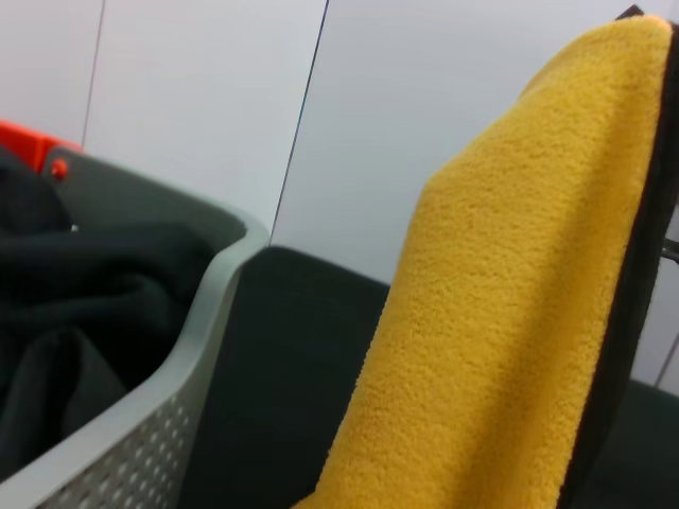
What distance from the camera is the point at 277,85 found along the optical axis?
2.472 ft

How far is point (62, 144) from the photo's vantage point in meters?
0.33

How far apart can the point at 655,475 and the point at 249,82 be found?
22.57 inches

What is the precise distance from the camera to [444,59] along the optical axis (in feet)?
2.55

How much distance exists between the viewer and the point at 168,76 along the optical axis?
580 millimetres

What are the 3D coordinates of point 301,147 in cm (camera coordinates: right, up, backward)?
(-4.0, 14.2, -83.6)

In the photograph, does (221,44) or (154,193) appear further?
(221,44)

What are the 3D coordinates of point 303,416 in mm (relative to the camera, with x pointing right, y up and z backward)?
(-22, -120, -490)

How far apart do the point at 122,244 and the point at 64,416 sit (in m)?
0.08

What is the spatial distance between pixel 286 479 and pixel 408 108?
0.52 m

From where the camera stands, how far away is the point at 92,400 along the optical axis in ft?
0.60

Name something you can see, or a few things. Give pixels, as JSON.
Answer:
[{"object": "towel", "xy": [499, 318]}]

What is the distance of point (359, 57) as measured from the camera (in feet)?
2.59

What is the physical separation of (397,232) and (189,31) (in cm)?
38.3

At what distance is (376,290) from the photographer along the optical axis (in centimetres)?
83.9

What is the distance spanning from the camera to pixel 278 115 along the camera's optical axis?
780 mm

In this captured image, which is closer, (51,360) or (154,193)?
(51,360)

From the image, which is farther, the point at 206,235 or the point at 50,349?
the point at 206,235
